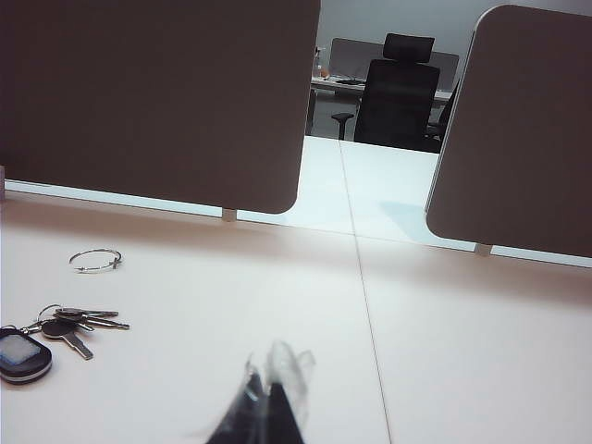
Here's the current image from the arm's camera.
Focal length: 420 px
[request] What's the distance between point column 87, row 212 and point column 223, row 113 (inches)?
[reply] 9.9 inches
[request] What's the z-distance of point column 223, row 113 from the camera (inches)?
[reply] It's 22.7 inches away.
[request] Guess how far point column 108, row 215 is from the lens. (in inches)
[reply] 24.4 inches or so.
